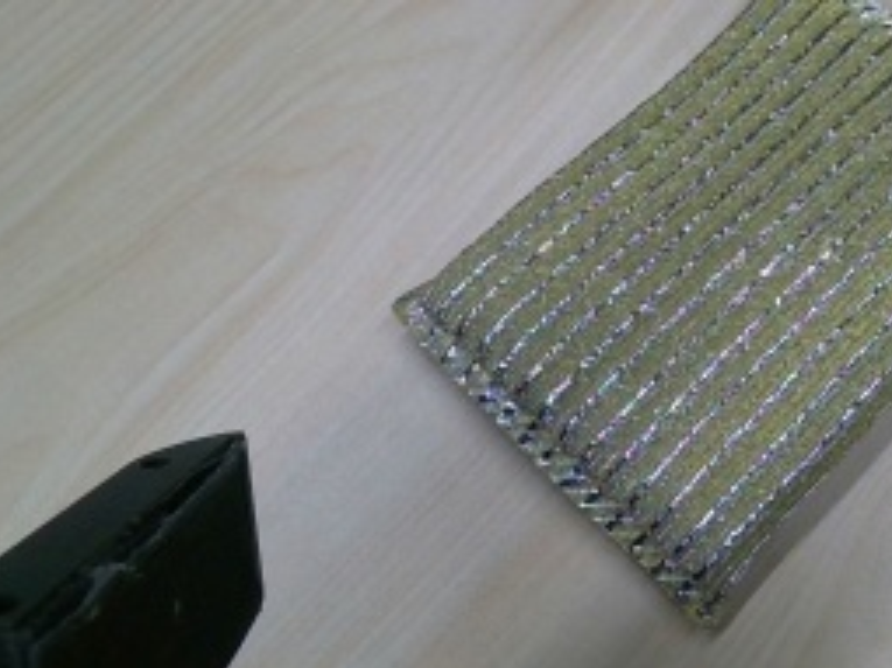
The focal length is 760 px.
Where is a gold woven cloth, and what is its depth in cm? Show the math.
Location: (687, 320)
Edge pixels: (619, 124), (891, 396)
Size in pixels = √((891 - 619)² + (396 - 124)²) = 385 px
Real size ≈ 8.8 cm
Depth = focal length · real size / size in pixels = 760 · 8.8 / 385 = 17.4 cm
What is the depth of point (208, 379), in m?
0.180
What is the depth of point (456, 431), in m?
0.171
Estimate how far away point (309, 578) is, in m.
0.164
